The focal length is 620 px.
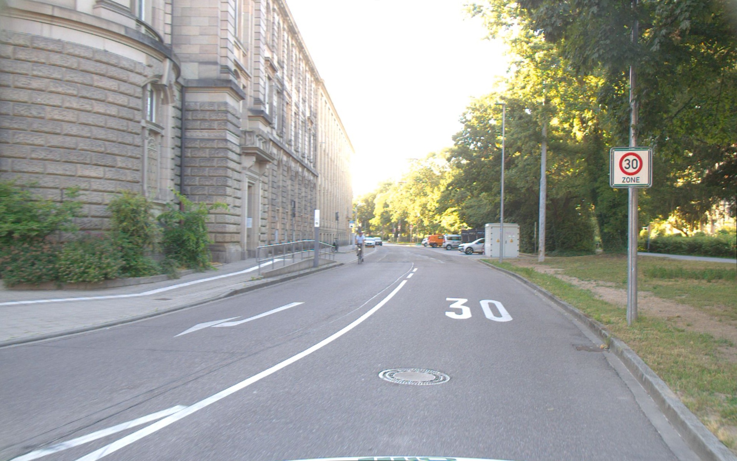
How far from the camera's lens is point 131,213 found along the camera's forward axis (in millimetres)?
16936

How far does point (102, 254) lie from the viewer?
15.3 m

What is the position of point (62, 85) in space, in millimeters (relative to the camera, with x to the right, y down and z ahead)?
(-8329, -3596, 16550)

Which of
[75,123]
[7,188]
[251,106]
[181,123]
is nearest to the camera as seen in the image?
[7,188]

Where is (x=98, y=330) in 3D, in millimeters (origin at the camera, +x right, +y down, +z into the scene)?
(-4461, 1604, 10018)

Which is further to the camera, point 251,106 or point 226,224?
point 251,106

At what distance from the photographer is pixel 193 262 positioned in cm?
2026

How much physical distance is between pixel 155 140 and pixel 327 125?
1957 inches

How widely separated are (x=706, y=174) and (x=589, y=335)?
13301 millimetres

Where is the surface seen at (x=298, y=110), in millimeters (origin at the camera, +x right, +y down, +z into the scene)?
(-6018, -8757, 49001)

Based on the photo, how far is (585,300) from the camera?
46.7 feet

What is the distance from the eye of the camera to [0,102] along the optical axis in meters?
15.8

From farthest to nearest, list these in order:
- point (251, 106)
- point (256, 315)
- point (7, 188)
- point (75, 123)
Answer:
1. point (251, 106)
2. point (75, 123)
3. point (7, 188)
4. point (256, 315)

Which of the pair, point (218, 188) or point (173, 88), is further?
point (218, 188)

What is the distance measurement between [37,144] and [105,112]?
205 centimetres

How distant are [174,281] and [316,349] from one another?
10532mm

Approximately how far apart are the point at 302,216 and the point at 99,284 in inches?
1456

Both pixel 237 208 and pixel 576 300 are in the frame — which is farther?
pixel 237 208

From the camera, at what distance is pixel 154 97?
20563 millimetres

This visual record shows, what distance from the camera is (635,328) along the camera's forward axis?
10.2 m

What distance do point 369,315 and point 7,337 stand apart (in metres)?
5.79

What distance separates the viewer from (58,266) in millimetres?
14626

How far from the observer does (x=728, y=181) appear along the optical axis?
22512 mm
